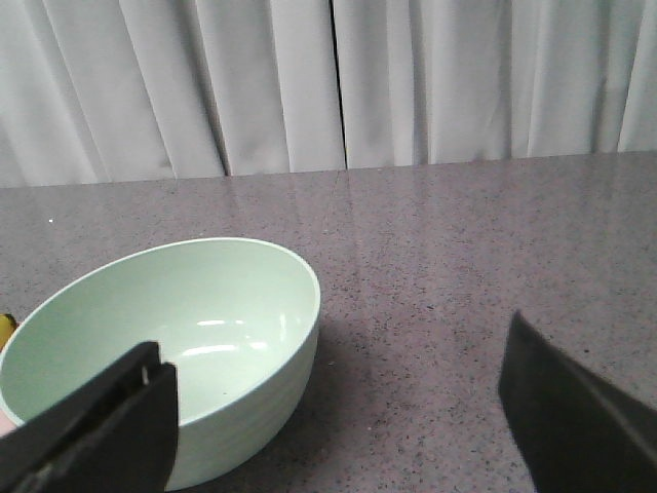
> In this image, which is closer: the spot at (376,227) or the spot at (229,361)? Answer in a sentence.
It looks like the spot at (229,361) is nearer.
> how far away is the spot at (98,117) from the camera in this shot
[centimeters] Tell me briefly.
79.0 cm.
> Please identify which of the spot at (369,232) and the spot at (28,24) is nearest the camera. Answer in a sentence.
The spot at (369,232) is closer to the camera.
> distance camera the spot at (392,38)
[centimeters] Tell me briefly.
Depth: 68.8 cm.
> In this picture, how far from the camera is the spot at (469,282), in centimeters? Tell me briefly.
Approximately 48.5 cm.
